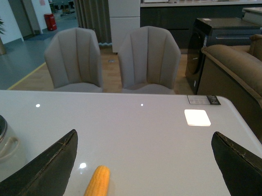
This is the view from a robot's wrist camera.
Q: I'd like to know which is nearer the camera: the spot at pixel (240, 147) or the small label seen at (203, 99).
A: spot at pixel (240, 147)
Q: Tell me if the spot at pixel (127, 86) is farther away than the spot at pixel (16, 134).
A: yes
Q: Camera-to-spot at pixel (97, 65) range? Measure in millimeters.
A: 1224
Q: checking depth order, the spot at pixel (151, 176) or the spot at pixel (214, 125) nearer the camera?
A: spot at pixel (151, 176)
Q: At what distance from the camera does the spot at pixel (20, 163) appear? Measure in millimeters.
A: 439
